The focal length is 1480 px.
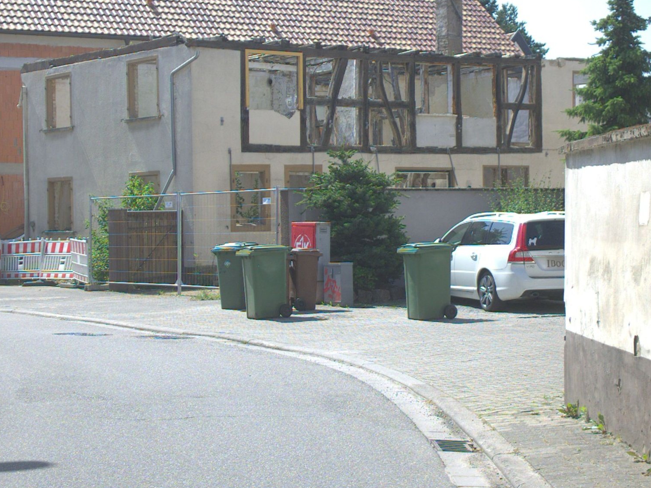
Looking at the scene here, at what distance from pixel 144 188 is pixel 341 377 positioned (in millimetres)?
19214

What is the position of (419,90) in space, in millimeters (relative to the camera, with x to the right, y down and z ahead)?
(2233, -3636, 35325)

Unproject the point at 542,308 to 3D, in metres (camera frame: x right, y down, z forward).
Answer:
(3.43, 1.00, 23.51)

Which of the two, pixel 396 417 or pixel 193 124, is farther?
pixel 193 124

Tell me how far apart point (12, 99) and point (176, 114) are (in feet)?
36.2

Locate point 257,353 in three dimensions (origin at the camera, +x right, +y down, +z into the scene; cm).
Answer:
(-78, 124, 1702)

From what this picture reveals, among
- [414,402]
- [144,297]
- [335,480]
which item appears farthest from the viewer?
[144,297]

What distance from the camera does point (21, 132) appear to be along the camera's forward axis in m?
42.2

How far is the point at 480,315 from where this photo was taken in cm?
2160

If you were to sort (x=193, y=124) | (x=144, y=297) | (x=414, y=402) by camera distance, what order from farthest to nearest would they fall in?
(x=193, y=124), (x=144, y=297), (x=414, y=402)

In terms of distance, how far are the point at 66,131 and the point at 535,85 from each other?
1422 cm

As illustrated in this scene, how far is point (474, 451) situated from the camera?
1004 cm

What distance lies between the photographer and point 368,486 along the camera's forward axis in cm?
859

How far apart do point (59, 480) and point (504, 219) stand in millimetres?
15359

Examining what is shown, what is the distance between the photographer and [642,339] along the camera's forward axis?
8.91 m

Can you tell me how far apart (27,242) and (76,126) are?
316cm

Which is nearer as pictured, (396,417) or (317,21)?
(396,417)

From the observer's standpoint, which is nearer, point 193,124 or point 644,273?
point 644,273

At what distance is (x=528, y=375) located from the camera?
14.1 metres

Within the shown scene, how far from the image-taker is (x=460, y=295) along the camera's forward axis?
21.0 meters

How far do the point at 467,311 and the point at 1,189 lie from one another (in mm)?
23872

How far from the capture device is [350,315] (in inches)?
863

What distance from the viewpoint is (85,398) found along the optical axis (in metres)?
12.2
